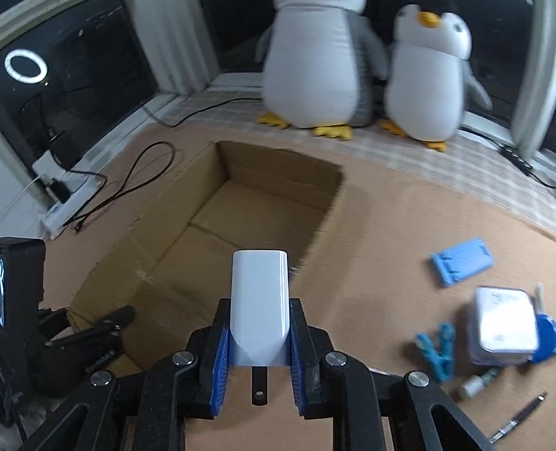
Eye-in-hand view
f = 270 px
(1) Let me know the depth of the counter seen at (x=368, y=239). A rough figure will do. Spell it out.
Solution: Twenty-seven centimetres.
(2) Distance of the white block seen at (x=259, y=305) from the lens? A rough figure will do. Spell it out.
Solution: Ten centimetres.
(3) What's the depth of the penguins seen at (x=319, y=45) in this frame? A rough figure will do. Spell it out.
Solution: Thirty-one centimetres.
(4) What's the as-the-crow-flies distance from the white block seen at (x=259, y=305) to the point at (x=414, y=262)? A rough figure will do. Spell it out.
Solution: Twenty-one centimetres.
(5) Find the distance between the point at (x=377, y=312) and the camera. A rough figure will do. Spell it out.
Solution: Twenty-three centimetres.
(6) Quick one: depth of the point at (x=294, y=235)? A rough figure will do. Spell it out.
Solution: Twenty-eight centimetres.
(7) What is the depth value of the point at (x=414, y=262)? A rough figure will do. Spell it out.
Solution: Twenty-five centimetres.
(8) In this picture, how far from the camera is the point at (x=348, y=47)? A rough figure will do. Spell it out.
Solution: Thirty-one centimetres.
